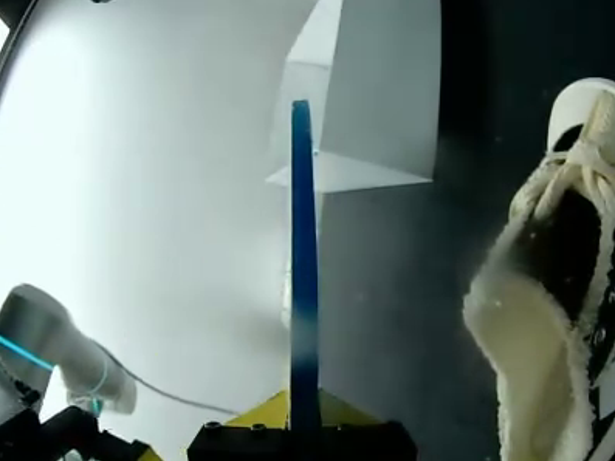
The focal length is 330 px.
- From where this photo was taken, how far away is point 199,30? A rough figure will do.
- 1.5 m
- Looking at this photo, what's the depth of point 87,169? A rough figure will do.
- 1.4 m
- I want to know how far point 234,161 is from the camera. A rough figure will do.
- 1.6 m
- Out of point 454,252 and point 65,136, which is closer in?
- point 454,252
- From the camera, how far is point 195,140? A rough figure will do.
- 1.5 m
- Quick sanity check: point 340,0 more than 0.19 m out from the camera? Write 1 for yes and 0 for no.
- 1
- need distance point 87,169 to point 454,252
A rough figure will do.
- 1.7 m
